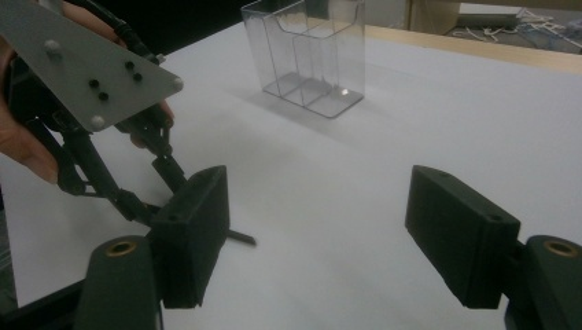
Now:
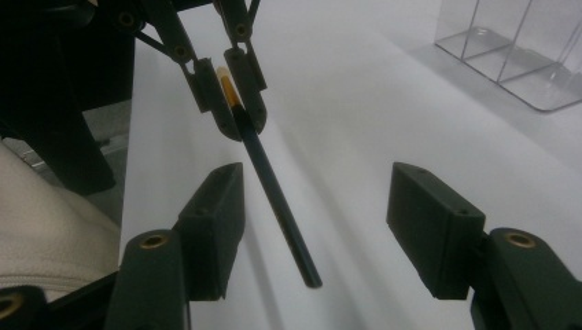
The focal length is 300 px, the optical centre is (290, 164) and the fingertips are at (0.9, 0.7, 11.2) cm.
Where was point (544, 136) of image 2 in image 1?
[337, 134]
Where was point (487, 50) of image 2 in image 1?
[295, 87]
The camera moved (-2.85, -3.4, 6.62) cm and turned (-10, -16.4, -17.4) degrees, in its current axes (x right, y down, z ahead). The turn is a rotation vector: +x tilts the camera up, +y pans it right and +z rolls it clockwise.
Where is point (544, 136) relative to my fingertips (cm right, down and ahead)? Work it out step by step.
Same point in image 1: (337, 134)
Lens distortion: small
With the camera's turn undone = (337, 134) rotated by (10, 16.4, 17.4) degrees = (450, 106)
Parallax in x = 450 - 544 = -94 px
Pixels from centre = 450 - 290 = 160 px
Depth = (focal length · move right - pixels from centre · move ahead) / parallax = (300 · (-2.85) - 160 · 6.62) / (-94) = (-855 - 1059.2) / (-94) = -1914.2 / (-94) = 20.4 cm
Right of the camera ≈ 17.5 cm
Down from the camera ≈ -1.9 cm
From the fingertips = (right, down, depth) - fingertips = (17.5, -1.9, 20.4) - (0.9, 0.7, 11.2) = (16.6, -2.6, 9.2) cm
Between the fingers? no
